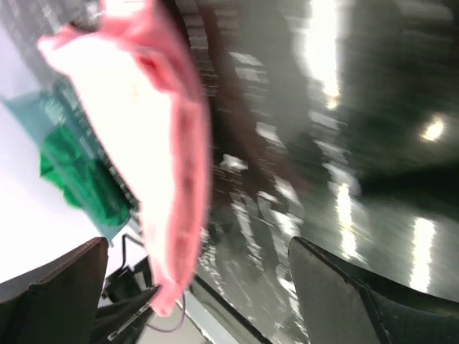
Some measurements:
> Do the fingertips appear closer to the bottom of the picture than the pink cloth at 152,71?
Yes.
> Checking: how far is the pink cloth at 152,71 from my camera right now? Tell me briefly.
I'd say 15.0 cm.
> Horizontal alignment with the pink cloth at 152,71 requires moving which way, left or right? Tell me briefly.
It's left for the pink cloth at 152,71.
